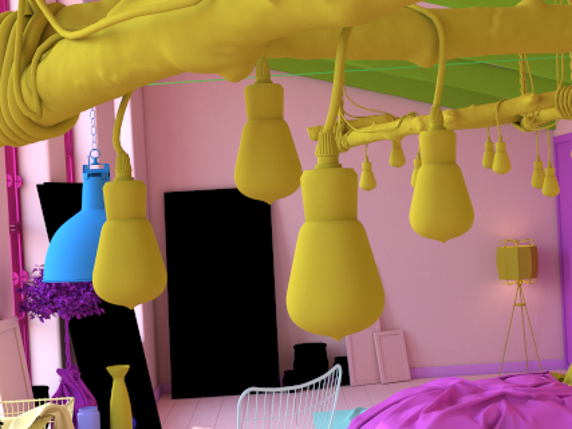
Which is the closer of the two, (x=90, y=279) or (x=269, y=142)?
(x=269, y=142)

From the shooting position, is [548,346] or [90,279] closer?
[90,279]

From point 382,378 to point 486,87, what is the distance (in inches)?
137

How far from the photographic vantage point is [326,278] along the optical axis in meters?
1.18

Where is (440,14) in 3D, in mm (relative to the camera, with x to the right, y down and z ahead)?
(243, -316, 1868)

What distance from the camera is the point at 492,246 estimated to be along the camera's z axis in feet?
42.8

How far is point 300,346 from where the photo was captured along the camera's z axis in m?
12.7

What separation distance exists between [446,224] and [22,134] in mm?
647

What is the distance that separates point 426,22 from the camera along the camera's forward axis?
6.07 feet

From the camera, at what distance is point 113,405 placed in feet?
19.9

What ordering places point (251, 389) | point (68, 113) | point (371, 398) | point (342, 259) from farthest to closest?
point (371, 398), point (251, 389), point (68, 113), point (342, 259)

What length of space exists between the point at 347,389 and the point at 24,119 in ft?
36.3

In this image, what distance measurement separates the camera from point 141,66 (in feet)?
4.67

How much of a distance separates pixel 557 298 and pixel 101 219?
8.74m

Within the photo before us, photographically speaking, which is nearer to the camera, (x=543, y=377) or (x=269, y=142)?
(x=269, y=142)

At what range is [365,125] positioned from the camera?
23.9 ft

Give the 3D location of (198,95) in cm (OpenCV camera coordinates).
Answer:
(-94, -129, 1302)

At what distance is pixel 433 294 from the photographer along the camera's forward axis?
13041mm

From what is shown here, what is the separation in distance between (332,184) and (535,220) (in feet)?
39.9

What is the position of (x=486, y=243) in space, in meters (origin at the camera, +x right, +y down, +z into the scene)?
(2.22, 0.32, 13.04)

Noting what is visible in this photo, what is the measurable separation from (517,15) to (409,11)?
0.63 ft

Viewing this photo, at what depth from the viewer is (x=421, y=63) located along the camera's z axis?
6.14ft

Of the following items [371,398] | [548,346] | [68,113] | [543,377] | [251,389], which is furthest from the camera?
[548,346]
